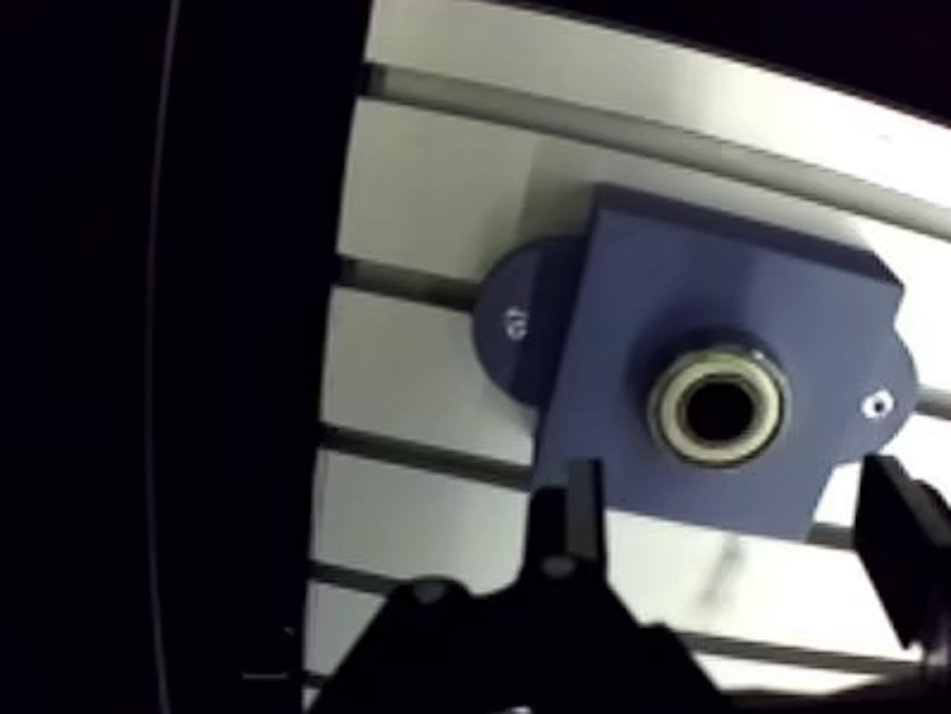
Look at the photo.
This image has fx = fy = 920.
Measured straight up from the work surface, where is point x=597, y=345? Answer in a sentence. Measured up from the work surface, point x=597, y=345 is at 2.6 cm.
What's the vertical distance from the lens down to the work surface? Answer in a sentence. The camera is 22.1 cm above the work surface.
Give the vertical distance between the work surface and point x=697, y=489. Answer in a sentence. Measured up from the work surface, point x=697, y=489 is at 2.6 cm.
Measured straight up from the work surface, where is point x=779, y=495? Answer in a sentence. Measured up from the work surface, point x=779, y=495 is at 2.6 cm.
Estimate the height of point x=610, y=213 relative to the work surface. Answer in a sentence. Measured up from the work surface, point x=610, y=213 is at 2.5 cm.
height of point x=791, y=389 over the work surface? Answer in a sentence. Measured up from the work surface, point x=791, y=389 is at 2.6 cm.
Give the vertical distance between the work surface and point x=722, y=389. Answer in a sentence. Point x=722, y=389 is 2.8 cm above the work surface.
